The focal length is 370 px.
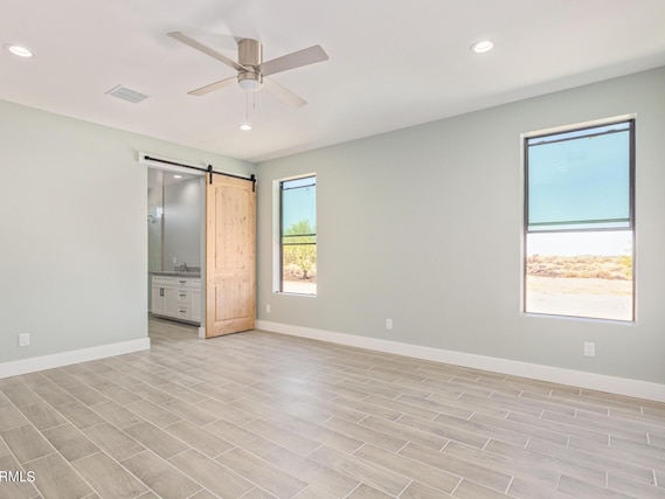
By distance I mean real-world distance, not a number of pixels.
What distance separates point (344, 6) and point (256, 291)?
471 cm

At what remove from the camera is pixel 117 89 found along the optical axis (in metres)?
3.47

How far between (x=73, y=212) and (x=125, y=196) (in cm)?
63

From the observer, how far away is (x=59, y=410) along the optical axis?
2.92 meters

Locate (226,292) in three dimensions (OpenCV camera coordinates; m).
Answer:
(-1.66, 0.67, 5.77)

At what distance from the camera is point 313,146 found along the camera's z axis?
546 cm

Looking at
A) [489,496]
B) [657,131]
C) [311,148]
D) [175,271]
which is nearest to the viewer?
[489,496]

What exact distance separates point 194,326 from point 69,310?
2453mm

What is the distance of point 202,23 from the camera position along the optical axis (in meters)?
2.50

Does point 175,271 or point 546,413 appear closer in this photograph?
point 546,413

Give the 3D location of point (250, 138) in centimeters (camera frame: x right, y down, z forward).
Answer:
(-111, -150, 501)

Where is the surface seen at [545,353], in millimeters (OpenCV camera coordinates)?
(2079, 1018, 3670)

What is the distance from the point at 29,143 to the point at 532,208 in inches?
210

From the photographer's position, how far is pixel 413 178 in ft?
15.1

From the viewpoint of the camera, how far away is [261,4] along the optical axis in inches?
91.0

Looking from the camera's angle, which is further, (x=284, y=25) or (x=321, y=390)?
(x=321, y=390)

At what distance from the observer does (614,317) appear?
11.3 feet

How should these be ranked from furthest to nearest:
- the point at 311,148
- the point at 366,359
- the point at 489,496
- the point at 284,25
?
the point at 311,148 → the point at 366,359 → the point at 284,25 → the point at 489,496

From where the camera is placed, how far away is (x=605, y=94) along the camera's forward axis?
134 inches

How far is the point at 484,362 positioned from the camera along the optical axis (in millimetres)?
4016

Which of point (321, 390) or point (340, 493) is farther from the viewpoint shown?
point (321, 390)

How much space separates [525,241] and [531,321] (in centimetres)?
82

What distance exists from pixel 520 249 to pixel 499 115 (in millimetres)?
1439
